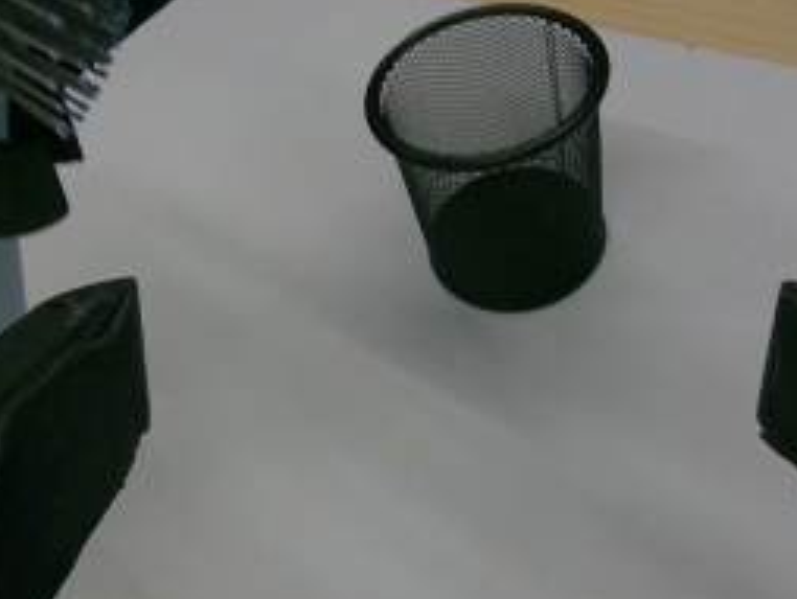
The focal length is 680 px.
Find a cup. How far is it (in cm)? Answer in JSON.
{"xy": [487, 89], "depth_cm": 30.5}
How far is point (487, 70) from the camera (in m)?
0.297
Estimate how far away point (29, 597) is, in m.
0.062
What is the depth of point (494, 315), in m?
0.304
